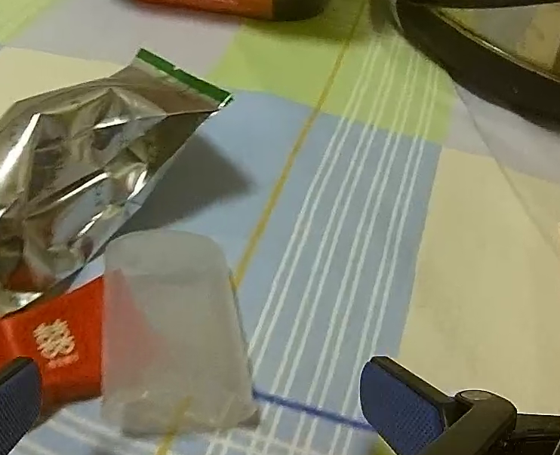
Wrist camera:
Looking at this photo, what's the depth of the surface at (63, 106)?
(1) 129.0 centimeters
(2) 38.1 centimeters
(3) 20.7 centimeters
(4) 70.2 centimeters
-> 3
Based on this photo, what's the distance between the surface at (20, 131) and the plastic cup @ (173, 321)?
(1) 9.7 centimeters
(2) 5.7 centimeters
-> 1
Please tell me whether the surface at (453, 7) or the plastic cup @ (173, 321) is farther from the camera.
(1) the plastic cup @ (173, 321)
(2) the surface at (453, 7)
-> 2
